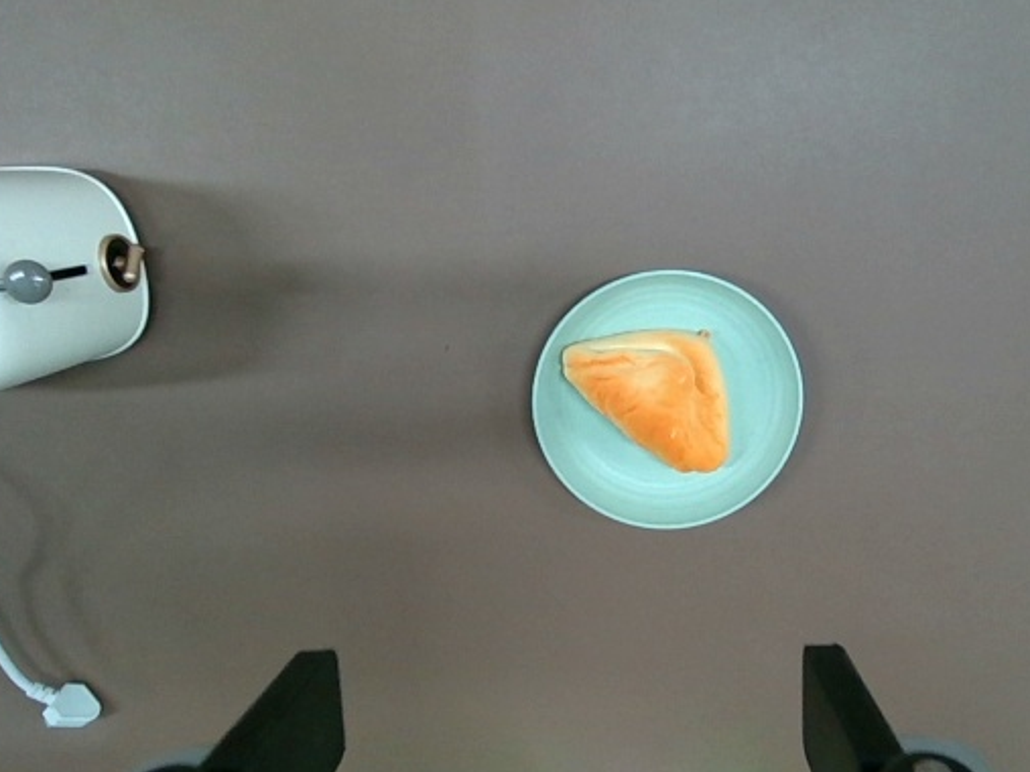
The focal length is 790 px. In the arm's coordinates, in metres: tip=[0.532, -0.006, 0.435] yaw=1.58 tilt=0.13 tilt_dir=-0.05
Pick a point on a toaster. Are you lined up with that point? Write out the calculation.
Toaster: pixel (51, 279)
Spot straight below the gripper: (621, 296)
Error right in the image: about -0.315 m
Error up in the image: about 0.039 m
Image right, in the arm's axes = (cos(yaw), sin(yaw)) = (cos(1.58), sin(1.58)) = (-0.009, 1.000)
Image up, in the arm's axes = (-sin(yaw), cos(yaw)) = (-1.000, -0.009)
Move = error right * image right + error up * image up = -0.315 * (-0.009, 1.000) + 0.039 * (-1.000, -0.009) = (-0.036, -0.315) m
Goal = tip + move = (0.532, -0.006) + (-0.036, -0.315) = (0.496, -0.321) m
Length of the move = sqrt((-0.036)^2 + (-0.315)^2) = 0.317 m
Lined up (within 0.02 m)? 0.317 >= 0.02, so no
